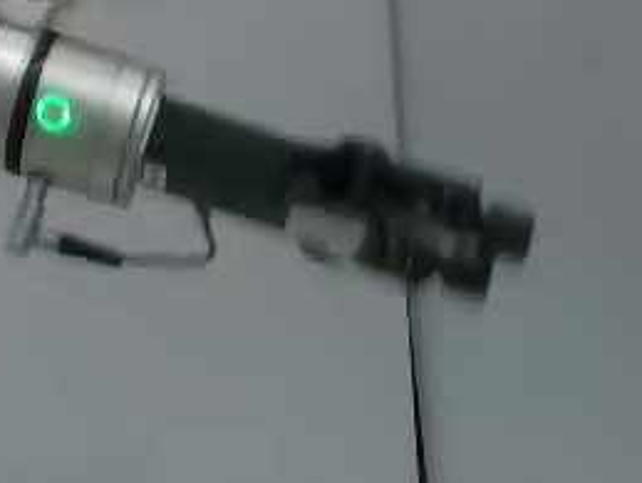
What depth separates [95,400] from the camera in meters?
0.936

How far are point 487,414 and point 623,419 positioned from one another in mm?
137

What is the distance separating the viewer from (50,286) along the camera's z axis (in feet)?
3.028

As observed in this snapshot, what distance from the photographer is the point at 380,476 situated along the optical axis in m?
1.039

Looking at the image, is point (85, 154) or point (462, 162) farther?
point (462, 162)

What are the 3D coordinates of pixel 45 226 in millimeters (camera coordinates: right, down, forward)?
(-170, -9, 925)

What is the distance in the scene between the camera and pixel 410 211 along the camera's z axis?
59.3 cm

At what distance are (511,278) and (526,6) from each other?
0.546 feet

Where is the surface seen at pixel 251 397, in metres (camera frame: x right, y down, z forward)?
(-0.046, 0.104, 0.991)

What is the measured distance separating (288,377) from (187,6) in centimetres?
25.1

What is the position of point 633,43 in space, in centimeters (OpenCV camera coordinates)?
(16.8, -10.6, 83.7)

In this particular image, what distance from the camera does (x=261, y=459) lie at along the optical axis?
99.3 cm

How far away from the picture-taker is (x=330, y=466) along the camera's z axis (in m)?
1.020

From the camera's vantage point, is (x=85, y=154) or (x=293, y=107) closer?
(x=85, y=154)

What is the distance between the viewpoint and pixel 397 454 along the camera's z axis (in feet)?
3.433

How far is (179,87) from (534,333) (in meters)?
0.273

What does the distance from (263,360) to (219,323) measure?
0.042 metres

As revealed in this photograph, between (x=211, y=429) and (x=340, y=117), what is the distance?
229 millimetres

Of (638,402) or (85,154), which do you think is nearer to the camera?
(85,154)

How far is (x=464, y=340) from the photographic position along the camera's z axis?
100.6 centimetres

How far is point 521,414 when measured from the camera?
3.146ft
